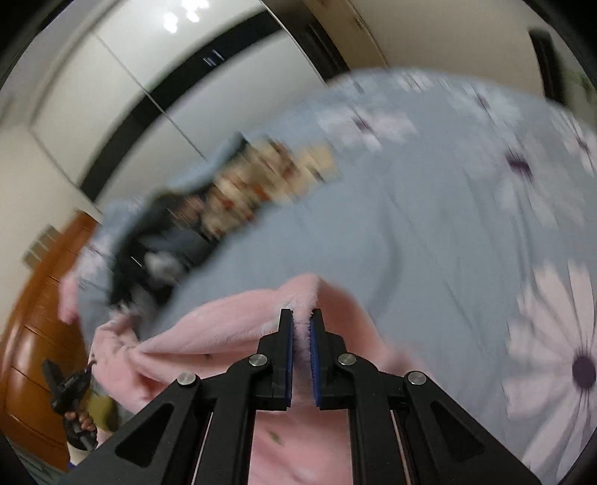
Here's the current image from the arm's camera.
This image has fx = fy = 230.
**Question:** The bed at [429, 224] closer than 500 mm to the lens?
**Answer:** Yes.

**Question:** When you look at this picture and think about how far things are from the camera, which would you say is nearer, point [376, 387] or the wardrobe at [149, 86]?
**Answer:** point [376, 387]

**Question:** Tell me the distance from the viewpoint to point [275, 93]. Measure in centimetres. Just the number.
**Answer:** 132.3

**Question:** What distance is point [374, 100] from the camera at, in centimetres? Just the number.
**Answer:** 55.8

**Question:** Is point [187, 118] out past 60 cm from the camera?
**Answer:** Yes.

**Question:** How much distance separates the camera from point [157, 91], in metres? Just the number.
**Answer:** 1.080

